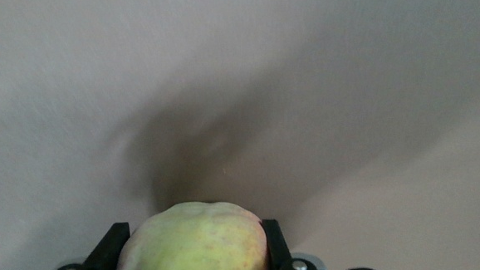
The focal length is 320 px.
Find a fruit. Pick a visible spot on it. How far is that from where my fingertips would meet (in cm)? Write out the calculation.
Where the fingertips would meet: at (195, 233), depth ≈ 16.4 cm
Fruit: at (194, 260), depth ≈ 11.3 cm
Ahead = object depth - fingertip depth = 11.3 - 16.4 = -5.1 cm
Right of the fingertips ≈ 0.3 cm
Down from the fingertips ≈ -0.9 cm
Straight-line distance = sqrt(ahead^2 + right^2 + down^2) = sqrt((-5.1)^2 + 0.3^2 + (-0.9)^2) = 5.2 cm
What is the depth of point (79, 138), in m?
0.163
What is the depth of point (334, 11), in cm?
15.0
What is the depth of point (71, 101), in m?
0.158
